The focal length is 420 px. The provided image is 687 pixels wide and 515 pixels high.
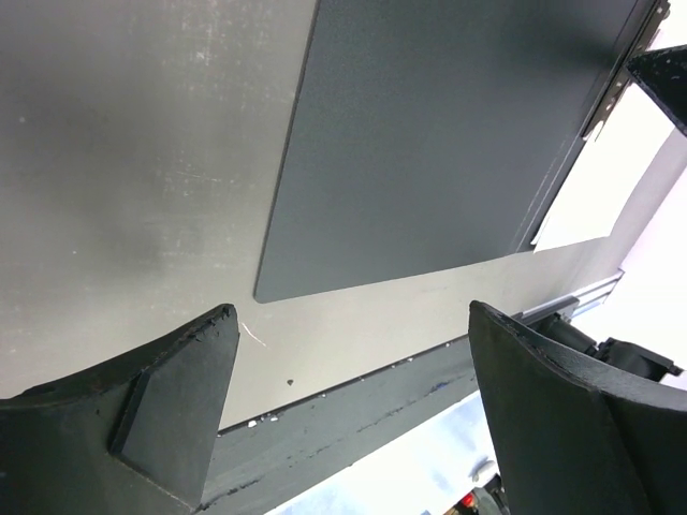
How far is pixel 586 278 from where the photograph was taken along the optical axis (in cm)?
60.1

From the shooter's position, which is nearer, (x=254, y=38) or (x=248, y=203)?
(x=254, y=38)

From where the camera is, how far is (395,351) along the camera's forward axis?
12.81 inches

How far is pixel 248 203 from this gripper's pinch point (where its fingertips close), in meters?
0.061

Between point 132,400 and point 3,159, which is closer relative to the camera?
point 132,400

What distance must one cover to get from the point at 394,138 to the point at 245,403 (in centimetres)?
16.7

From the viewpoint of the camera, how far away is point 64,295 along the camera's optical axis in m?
0.140

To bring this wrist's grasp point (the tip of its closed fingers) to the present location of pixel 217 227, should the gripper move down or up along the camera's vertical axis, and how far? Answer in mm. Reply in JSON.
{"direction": "up", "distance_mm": 31}

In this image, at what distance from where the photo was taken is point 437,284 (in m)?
0.310

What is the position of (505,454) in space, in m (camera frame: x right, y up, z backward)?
(0.042, -0.053, -0.113)

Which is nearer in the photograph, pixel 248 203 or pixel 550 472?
pixel 550 472

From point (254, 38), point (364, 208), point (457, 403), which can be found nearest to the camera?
point (254, 38)

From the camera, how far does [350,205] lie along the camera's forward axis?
0.204 metres

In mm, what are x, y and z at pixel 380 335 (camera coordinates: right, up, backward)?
(22, -54, -296)

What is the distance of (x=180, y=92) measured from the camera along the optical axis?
129mm

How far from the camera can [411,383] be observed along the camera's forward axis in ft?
1.230

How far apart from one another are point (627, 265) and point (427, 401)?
0.538m

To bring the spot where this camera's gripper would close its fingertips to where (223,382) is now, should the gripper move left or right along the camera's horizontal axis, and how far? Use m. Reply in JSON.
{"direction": "left", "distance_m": 0.041}

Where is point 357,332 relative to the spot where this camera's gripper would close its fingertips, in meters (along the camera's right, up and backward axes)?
(0.005, -0.029, -0.126)

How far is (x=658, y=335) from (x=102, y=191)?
868mm

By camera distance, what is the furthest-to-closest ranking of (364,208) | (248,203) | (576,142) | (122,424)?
(576,142)
(364,208)
(248,203)
(122,424)

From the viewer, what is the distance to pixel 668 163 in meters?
0.541

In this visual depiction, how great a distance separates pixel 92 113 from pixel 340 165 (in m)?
0.097

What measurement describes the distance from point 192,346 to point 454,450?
609mm

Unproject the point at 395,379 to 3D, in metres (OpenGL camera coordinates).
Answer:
(0.039, -0.101, -0.350)

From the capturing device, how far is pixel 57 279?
13.6 cm

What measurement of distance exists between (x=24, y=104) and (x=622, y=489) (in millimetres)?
154
